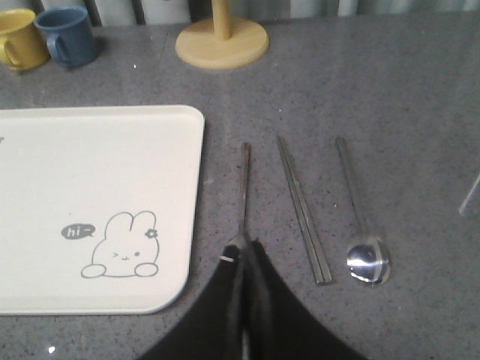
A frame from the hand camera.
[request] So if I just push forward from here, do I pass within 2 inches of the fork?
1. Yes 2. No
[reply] 2.
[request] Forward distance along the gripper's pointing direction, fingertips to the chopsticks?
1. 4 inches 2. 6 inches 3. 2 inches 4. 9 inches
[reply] 4.
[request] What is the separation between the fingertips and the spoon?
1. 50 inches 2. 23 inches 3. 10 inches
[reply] 3.
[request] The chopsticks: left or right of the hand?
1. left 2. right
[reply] 2.
